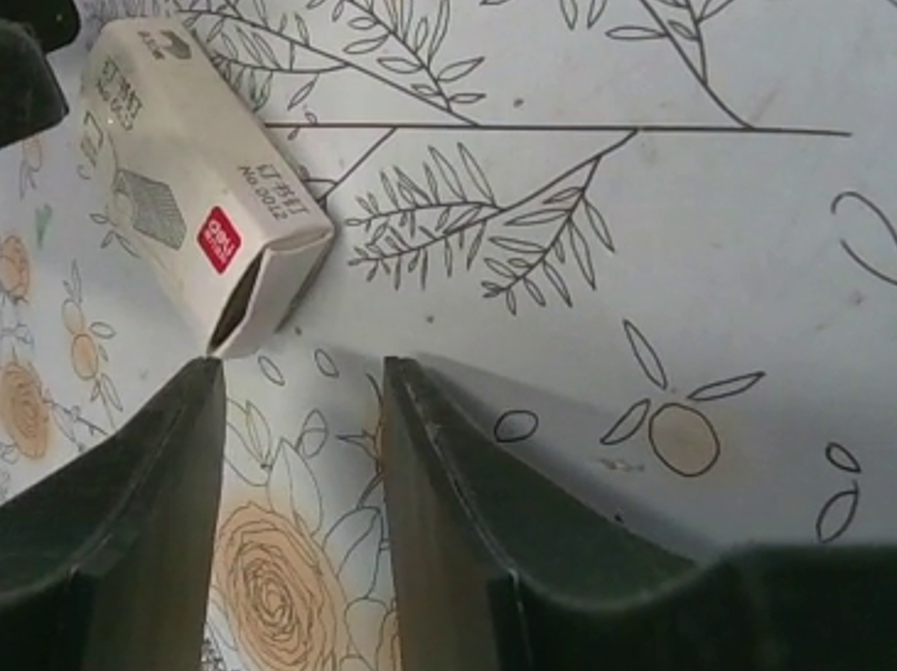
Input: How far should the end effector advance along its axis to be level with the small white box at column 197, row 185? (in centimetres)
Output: 2.9
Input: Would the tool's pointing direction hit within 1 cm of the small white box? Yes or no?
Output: No.
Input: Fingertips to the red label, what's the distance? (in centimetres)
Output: 2.7
